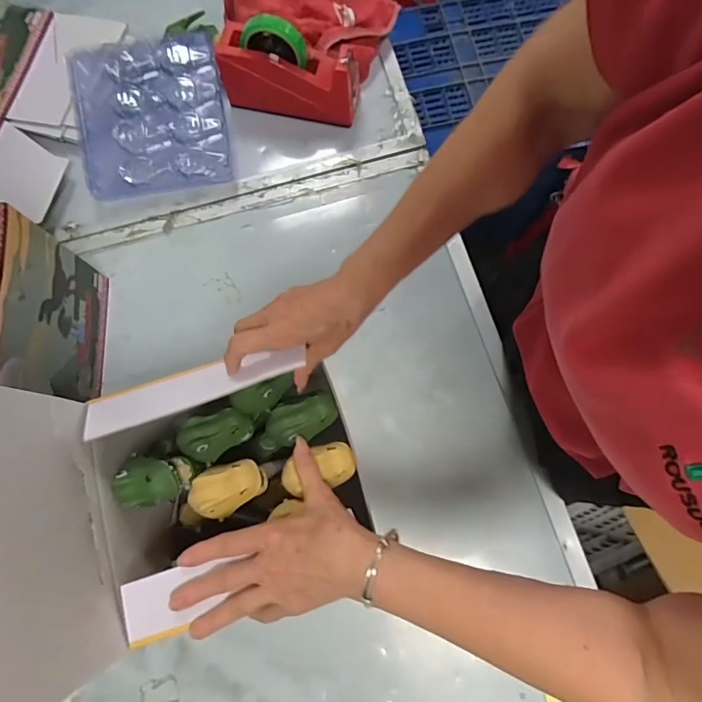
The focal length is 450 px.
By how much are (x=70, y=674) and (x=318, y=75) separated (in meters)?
0.718

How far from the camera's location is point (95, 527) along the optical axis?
38.3 centimetres

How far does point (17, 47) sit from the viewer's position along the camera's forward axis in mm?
726

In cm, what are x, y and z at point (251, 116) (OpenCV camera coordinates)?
(-15.7, -37.1, 71.8)

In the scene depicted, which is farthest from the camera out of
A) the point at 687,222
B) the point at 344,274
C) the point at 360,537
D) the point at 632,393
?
the point at 344,274

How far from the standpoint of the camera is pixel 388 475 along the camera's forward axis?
0.585 meters

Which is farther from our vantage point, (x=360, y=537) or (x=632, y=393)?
(x=360, y=537)

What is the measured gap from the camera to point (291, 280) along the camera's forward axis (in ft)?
2.261

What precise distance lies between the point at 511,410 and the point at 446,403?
0.089m

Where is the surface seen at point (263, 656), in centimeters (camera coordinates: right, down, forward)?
(-10.6, 36.9, 54.7)

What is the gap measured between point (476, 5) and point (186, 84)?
31.56 inches

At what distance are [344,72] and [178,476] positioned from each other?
57.0 cm

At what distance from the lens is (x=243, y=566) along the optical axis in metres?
0.379

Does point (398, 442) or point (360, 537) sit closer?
point (360, 537)

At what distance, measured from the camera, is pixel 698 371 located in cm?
20.6

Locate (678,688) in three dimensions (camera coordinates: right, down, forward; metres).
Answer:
(0.174, 0.179, 0.241)

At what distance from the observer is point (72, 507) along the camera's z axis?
363mm

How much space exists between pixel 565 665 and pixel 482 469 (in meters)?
0.324

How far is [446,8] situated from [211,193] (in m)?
0.780

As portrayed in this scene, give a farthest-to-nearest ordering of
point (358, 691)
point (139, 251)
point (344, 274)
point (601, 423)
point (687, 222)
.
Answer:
1. point (139, 251)
2. point (358, 691)
3. point (344, 274)
4. point (601, 423)
5. point (687, 222)

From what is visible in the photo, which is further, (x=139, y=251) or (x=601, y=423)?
(x=139, y=251)

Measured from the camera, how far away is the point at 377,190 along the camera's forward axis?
0.689 m

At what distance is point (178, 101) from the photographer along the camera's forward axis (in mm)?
669
